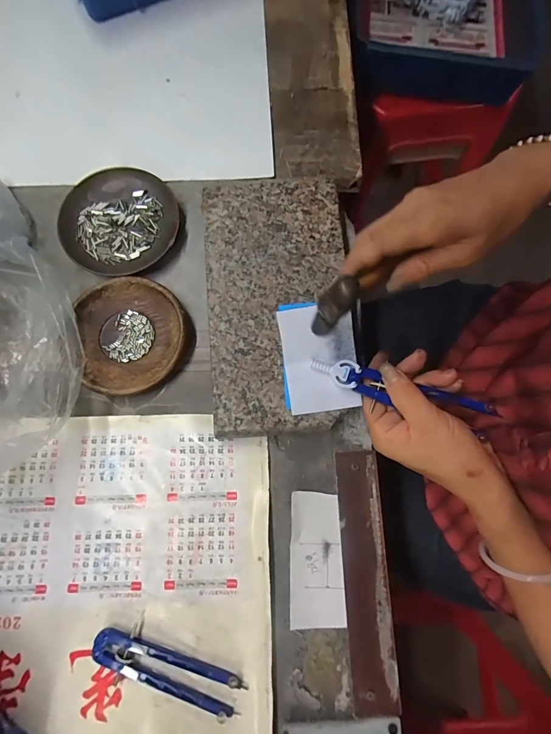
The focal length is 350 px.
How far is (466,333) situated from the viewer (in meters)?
0.397

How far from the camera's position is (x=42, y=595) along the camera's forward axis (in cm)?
29.6

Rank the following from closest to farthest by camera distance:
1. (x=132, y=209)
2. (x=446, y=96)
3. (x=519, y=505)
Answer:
(x=519, y=505) → (x=132, y=209) → (x=446, y=96)

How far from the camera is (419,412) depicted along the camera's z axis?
0.271m

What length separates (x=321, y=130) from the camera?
39.8 cm

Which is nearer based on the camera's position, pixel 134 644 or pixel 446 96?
pixel 134 644

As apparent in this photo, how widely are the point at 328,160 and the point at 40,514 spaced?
455mm

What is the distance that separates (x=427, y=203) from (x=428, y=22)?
628 mm

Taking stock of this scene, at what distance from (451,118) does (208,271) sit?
1.805 feet

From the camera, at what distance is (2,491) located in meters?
0.313

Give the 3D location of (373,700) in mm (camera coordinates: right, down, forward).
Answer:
(78, 268, 279)

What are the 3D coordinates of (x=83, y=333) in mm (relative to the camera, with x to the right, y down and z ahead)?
(-183, -32, 333)

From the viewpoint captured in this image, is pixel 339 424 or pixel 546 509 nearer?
pixel 546 509

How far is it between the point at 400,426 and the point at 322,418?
0.064 meters

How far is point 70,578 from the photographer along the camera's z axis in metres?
0.299

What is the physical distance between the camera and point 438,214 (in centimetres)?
22.3

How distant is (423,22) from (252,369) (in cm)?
71.1

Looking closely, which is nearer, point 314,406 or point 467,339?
point 314,406

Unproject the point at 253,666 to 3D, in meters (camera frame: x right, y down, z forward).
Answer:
(-0.018, 0.244, 0.284)

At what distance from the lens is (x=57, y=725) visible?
0.280 metres

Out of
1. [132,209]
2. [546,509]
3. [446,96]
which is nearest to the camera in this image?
[546,509]

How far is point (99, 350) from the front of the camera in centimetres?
33.2

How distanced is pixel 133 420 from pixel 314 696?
0.276m
